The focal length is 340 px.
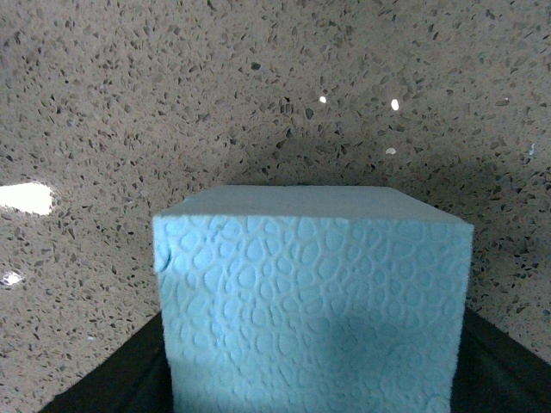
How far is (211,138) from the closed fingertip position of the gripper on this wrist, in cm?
5.7

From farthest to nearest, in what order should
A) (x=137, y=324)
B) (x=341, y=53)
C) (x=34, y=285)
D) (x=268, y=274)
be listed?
(x=34, y=285), (x=341, y=53), (x=137, y=324), (x=268, y=274)

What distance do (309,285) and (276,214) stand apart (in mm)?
13

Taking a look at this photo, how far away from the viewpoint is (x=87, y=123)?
11.8cm

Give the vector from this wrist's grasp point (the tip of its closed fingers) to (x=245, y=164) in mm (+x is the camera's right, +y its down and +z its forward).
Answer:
(-18, -38, 14)

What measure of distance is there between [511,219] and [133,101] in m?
0.131

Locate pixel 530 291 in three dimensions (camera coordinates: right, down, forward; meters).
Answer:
(0.085, 0.027, 0.113)

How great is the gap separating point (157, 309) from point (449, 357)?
0.319 feet

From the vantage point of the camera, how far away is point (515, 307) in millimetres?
115

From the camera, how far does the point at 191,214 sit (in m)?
0.061

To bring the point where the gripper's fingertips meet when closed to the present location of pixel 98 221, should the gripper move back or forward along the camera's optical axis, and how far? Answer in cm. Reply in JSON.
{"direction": "forward", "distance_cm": 2.3}

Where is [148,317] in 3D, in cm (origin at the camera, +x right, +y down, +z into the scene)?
(-3.5, 2.9, 9.3)

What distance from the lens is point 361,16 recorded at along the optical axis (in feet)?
0.339

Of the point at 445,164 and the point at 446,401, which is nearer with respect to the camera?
the point at 446,401

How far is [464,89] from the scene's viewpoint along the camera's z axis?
0.104 metres

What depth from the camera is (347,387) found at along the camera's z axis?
6.2 centimetres

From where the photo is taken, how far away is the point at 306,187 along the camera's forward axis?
0.108 meters

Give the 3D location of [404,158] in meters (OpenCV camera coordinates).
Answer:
(0.041, -0.017, 0.109)

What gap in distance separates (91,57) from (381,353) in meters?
0.124

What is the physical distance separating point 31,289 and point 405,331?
13.8cm

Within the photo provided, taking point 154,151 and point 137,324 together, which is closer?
point 137,324

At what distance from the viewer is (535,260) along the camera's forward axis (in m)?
0.111

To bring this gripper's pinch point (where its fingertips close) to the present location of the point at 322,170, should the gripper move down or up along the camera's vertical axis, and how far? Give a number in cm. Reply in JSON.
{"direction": "up", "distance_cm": 3.5}

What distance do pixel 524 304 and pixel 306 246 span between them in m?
0.099

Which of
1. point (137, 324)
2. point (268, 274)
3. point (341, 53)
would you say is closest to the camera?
point (268, 274)

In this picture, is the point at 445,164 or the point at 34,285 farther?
the point at 34,285

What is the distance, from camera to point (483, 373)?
72 mm
